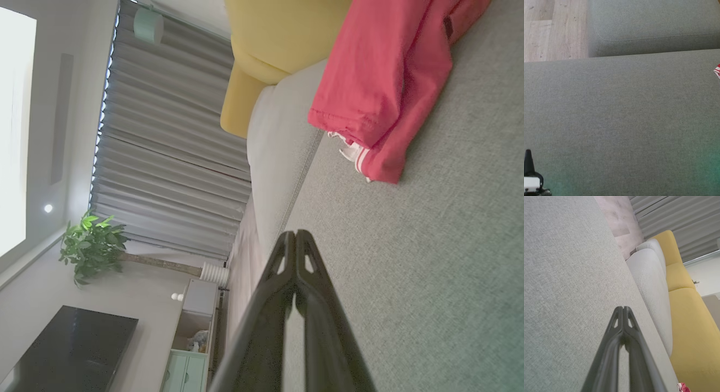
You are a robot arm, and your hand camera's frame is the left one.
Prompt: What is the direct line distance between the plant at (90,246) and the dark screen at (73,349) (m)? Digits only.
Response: 1.14

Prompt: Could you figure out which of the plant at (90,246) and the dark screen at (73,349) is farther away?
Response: plant

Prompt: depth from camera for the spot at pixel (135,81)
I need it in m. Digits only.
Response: 3.46

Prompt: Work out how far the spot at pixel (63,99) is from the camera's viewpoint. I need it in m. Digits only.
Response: 3.26

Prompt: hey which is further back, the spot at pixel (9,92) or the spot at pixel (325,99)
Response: spot at pixel (9,92)

